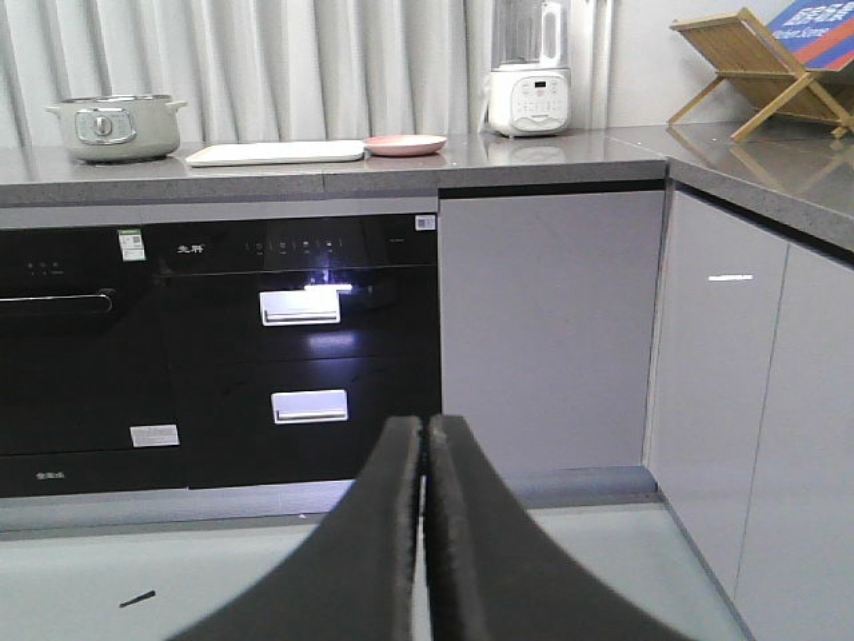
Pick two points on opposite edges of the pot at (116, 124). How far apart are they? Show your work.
Actual size ~ 14.3 cm
Edges: (116, 95), (116, 160)
Apparent size = 160 - 95 = 65 px
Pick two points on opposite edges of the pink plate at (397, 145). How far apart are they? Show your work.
Actual size ~ 17.6 cm
Edges: (364, 145), (443, 145)
Apparent size = 443 - 364 = 79 px
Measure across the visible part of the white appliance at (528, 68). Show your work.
Actual size ~ 18.1 cm
Edges: (495, 68), (567, 68)
Apparent size = 567 - 495 = 72 px
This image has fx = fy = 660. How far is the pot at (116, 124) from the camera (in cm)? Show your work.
Depth = focal length * actual size / apparent size = 660 * 14.3 / 65 = 145.2 cm
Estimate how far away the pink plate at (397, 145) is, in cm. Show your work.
Depth = focal length * actual size / apparent size = 660 * 17.6 / 79 = 147.0 cm
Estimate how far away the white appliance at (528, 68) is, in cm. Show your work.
Depth = focal length * actual size / apparent size = 660 * 18.1 / 72 = 165.9 cm
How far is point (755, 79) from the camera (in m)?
1.628
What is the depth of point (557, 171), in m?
1.313
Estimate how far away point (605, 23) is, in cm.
180.0
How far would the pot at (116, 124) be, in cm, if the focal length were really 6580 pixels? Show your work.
Depth = focal length * actual size / apparent size = 6580 * 14.3 / 65 = 1447.6 cm
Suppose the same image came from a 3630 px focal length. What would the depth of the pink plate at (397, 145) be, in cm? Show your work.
Depth = focal length * actual size / apparent size = 3630 * 17.6 / 79 = 808.7 cm
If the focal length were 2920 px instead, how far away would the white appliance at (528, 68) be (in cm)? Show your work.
Depth = focal length * actual size / apparent size = 2920 * 18.1 / 72 = 734.1 cm
